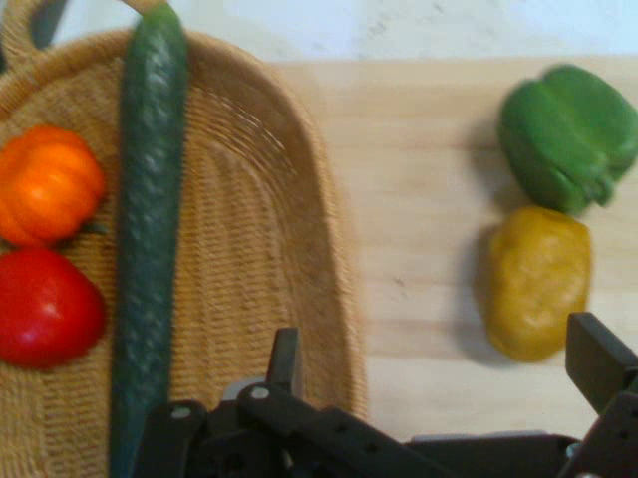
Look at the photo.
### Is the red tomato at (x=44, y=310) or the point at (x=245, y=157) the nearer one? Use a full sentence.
Of the red tomato at (x=44, y=310) and the point at (x=245, y=157), the camera is closer to the red tomato at (x=44, y=310).

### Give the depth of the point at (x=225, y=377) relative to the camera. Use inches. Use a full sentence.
The camera is separated from the point at (x=225, y=377) by 15.0 in.

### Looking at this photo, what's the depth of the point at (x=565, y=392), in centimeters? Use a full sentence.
The point at (x=565, y=392) appears at a camera distance of 36.2 cm.

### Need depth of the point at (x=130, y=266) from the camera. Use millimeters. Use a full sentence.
The estimated depth of the point at (x=130, y=266) from the camera is 352 mm.

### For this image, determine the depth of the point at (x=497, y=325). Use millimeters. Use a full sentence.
In this image, the depth of the point at (x=497, y=325) is roughly 333 mm.

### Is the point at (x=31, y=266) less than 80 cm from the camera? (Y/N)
Y

